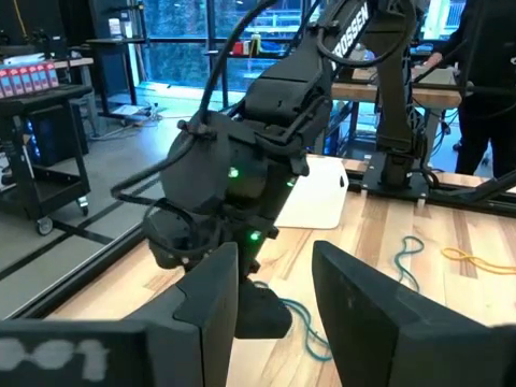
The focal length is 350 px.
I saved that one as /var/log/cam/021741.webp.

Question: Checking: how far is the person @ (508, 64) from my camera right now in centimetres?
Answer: The camera is 164.1 cm from the person @ (508, 64).

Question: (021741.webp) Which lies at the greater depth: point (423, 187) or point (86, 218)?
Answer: Point (86, 218) sits farther back.

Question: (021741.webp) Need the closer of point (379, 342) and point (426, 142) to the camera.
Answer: Should be point (379, 342).

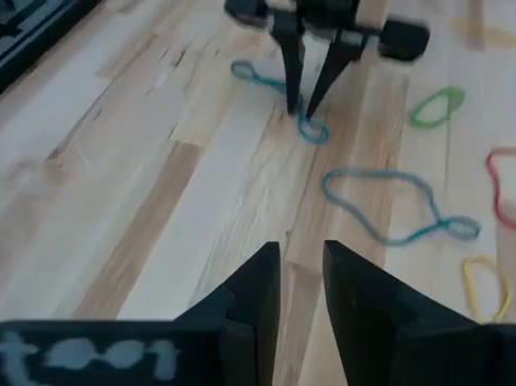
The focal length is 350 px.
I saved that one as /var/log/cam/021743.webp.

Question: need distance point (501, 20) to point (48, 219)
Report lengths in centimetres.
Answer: Around 59.2 cm.

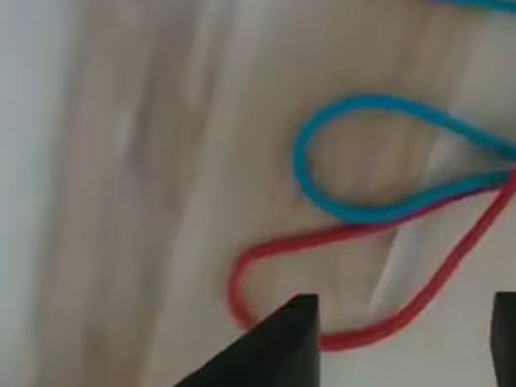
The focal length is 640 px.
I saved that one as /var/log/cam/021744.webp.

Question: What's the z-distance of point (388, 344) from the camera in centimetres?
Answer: 14.3 cm, roughly.

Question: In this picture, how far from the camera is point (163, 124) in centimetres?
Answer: Estimated at 13.1 cm.

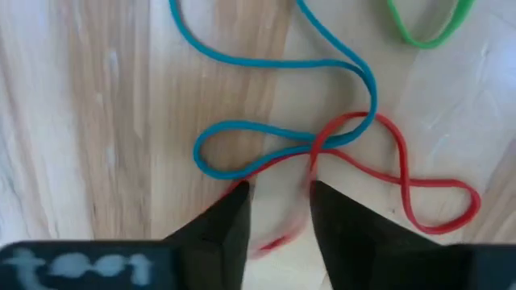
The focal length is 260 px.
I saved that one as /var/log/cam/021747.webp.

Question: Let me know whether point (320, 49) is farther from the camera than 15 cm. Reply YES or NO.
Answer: NO

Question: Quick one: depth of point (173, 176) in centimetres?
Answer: It's 9.8 cm away.

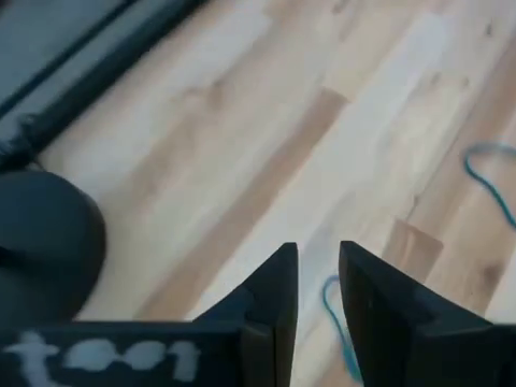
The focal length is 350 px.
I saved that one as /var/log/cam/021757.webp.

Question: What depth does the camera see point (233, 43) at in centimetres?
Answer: That's 38.3 cm.

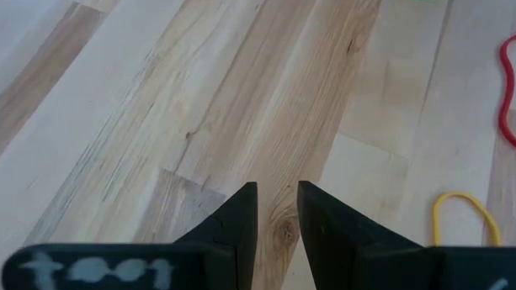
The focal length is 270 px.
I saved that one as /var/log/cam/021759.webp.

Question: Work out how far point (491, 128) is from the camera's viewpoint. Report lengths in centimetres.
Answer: 16.2 cm, roughly.

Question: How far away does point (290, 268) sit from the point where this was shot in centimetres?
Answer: I'd estimate 13.6 cm.

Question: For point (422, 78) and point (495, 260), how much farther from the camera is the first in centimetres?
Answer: Looks like 13.7 cm.

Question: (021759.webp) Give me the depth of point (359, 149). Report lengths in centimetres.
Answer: That's 15.8 cm.

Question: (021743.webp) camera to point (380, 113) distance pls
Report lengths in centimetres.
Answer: About 35.6 cm from the camera.

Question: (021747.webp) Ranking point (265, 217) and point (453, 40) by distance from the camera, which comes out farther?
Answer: point (265, 217)

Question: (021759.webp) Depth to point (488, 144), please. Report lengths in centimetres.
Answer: It's about 15.9 cm away.

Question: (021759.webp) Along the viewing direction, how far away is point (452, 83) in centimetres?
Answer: It's about 17.2 cm away.

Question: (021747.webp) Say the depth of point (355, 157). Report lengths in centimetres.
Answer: The depth is 9.9 cm.

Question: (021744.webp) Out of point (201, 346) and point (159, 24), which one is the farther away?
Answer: Point (201, 346) is further.

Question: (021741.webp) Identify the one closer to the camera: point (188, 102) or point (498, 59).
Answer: That would be point (498, 59).

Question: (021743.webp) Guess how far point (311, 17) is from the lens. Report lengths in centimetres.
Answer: 31.7 cm from the camera.

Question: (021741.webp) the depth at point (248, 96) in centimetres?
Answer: 33.1 cm or so.

